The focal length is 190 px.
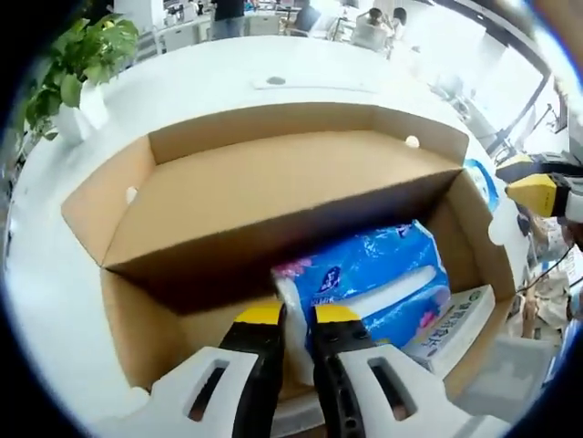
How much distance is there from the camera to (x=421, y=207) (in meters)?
0.171

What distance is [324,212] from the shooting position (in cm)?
9.8

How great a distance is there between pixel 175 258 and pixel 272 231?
2.03 inches

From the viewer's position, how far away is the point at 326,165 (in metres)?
0.129

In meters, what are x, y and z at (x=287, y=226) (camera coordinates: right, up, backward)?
(-0.006, -0.005, -0.095)

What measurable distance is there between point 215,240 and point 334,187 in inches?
2.62

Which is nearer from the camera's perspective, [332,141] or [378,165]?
[378,165]

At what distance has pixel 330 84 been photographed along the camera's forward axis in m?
0.337

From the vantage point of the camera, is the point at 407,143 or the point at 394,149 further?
the point at 407,143

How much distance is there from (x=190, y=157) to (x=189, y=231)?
0.430 ft

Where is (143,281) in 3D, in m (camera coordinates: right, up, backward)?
(-0.091, -0.038, -0.080)

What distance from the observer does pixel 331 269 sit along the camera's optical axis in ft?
0.384

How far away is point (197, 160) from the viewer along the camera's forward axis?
0.525ft

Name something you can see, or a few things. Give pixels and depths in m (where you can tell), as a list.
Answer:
- small white carton [460,319]
- brown cardboard shoe box [273,196]: 0.097 m

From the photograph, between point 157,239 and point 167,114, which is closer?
point 157,239

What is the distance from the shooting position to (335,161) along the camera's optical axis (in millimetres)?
137

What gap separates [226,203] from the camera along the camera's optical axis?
9.5 cm

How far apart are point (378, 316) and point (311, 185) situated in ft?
0.301
